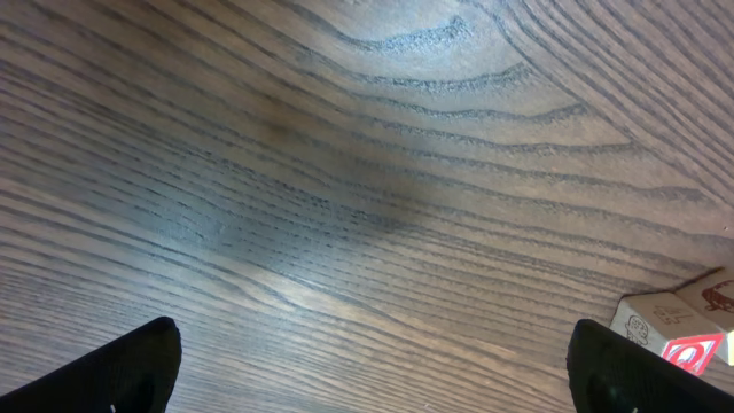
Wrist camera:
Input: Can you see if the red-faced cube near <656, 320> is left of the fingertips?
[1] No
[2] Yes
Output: 1
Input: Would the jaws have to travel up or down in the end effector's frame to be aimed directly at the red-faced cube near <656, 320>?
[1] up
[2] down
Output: 2
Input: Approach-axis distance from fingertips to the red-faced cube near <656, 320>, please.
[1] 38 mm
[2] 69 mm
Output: 2
